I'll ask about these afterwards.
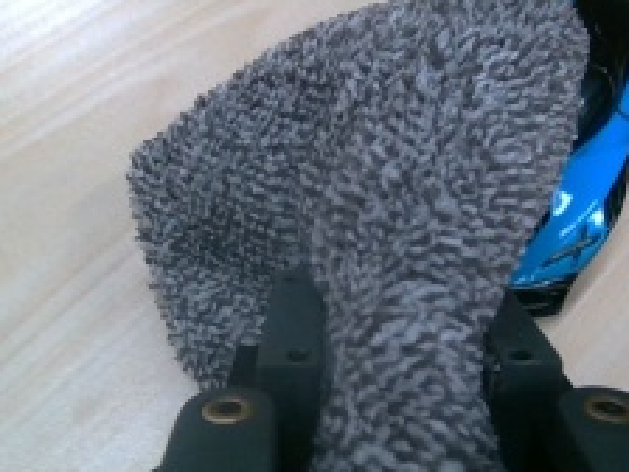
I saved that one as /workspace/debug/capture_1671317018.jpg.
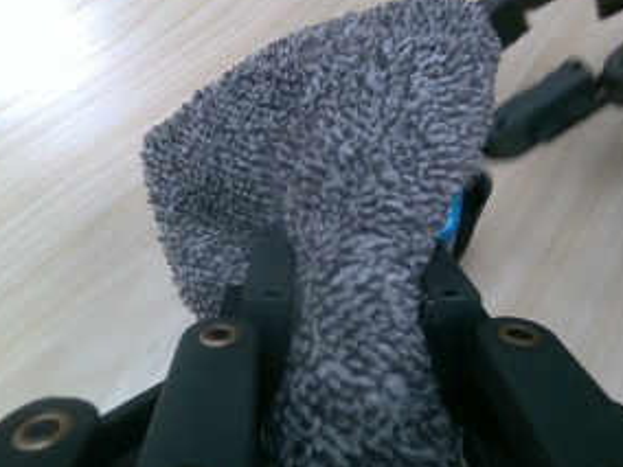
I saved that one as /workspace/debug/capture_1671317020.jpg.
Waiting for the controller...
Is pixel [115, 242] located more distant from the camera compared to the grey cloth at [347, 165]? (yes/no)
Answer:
yes
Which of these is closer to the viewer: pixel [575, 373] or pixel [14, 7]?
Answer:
pixel [575, 373]
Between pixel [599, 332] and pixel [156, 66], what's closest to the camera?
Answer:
pixel [599, 332]
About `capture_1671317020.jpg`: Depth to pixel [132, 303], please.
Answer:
around 18.2 centimeters
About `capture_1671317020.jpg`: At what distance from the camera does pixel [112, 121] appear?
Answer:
around 22.2 centimeters
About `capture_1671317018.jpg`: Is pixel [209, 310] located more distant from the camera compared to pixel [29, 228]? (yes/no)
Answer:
no
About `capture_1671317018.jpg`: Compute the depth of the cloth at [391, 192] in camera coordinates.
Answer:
around 8.4 centimeters
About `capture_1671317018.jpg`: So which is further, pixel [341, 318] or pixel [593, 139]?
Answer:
pixel [593, 139]
